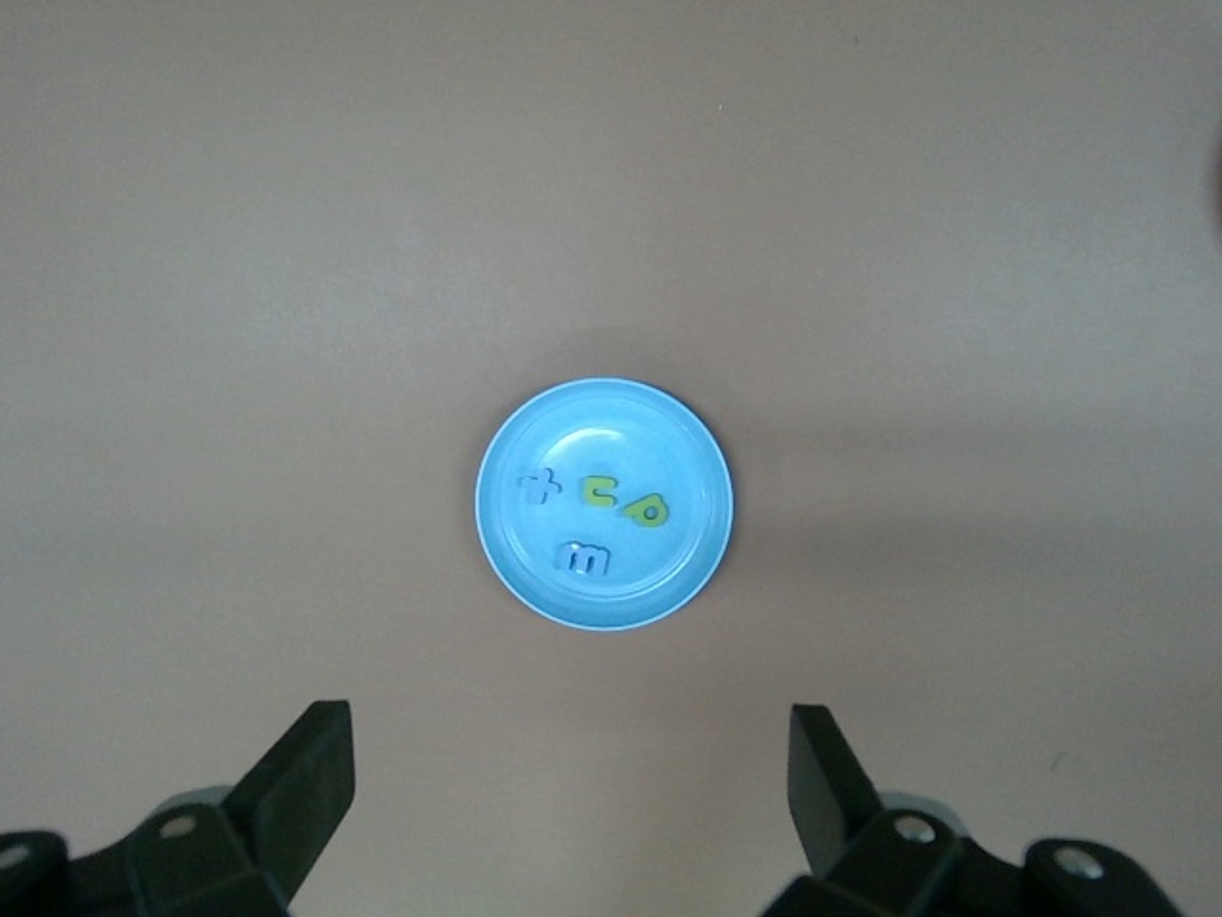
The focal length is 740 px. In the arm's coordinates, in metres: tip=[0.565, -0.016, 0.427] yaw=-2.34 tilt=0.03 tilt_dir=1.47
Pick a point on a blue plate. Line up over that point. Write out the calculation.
Blue plate: at (604, 497)
Spot straight below the gripper: (618, 486)
Error right in the picture ~ -0.011 m
Error up in the picture ~ -0.008 m
Picture right, in the arm's axes = (cos(yaw), sin(yaw)) = (cos(-2.34), sin(-2.34)) = (-0.696, -0.718)
Picture up, in the arm's axes = (-sin(yaw), cos(yaw)) = (0.718, -0.696)
Move = error right * picture right + error up * picture up = -0.011 * (-0.696, -0.718) + (-0.008) * (0.718, -0.696) = (0.002, 0.013) m
Goal = tip + move = (0.565, -0.016) + (0.002, 0.013) = (0.567, -0.003) m
Length of the move = sqrt(0.002**2 + 0.013**2) = 0.013 m
Lined up already (within 0.02 m)? 0.013 < 0.02, so yes
